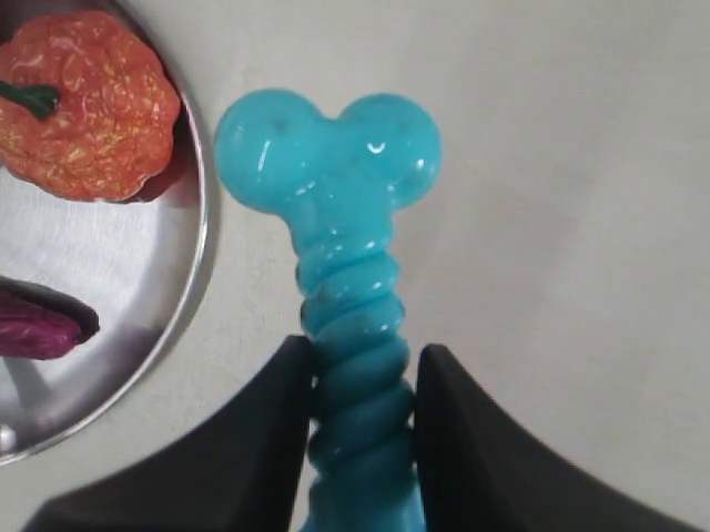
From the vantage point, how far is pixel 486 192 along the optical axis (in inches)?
11.03

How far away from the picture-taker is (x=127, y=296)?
0.887 ft

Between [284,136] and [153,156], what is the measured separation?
13.6 cm

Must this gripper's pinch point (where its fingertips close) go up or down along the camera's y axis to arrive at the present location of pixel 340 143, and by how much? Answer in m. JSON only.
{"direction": "up", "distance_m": 0.057}

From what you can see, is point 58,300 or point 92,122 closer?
point 92,122

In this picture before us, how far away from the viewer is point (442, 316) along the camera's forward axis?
0.280 meters

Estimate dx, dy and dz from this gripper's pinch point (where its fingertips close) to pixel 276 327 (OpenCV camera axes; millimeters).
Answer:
(-41, 9, 157)

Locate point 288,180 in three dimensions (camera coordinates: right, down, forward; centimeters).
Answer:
(-1.5, -1.4, 12.2)

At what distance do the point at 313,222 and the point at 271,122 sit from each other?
0.95 inches

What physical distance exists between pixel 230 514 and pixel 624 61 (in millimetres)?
298

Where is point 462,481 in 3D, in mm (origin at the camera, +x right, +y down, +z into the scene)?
(15, 33, 77)

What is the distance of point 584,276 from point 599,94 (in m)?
0.093

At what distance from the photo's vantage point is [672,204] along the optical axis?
0.284 m

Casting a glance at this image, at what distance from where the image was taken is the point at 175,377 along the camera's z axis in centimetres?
27.6

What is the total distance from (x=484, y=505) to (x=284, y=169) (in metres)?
0.080

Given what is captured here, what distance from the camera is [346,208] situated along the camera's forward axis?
0.401ft

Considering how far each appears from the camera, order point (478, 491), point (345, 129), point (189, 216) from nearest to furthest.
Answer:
1. point (478, 491)
2. point (345, 129)
3. point (189, 216)

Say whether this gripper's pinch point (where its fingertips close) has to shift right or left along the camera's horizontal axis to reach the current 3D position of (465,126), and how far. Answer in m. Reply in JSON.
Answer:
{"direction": "right", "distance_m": 0.055}

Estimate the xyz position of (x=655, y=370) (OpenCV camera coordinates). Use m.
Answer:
(0.156, 0.066, 0.286)

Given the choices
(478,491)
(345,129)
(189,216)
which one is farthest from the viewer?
(189,216)

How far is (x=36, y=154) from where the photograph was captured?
0.719 feet

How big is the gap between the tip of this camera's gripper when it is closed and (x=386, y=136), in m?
0.060

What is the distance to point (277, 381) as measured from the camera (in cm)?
9.4

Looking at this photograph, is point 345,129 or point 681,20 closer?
point 345,129

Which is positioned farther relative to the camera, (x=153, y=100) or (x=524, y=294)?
(x=524, y=294)

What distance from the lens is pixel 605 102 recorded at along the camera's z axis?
0.924ft
